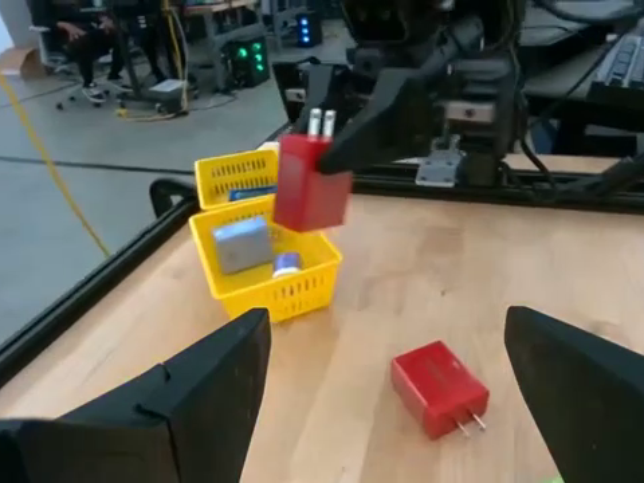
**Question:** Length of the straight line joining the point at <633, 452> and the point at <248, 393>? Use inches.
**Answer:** Around 2.7 in.

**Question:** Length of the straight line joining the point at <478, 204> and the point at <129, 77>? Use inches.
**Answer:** Around 176.9 in.

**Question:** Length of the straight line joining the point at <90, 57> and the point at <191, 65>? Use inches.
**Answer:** Around 37.9 in.

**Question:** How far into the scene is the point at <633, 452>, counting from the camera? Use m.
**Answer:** The depth is 0.063 m.

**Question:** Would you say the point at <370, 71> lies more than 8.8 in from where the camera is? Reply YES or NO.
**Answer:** YES

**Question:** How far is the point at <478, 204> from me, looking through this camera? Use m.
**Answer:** Looks like 0.548 m.

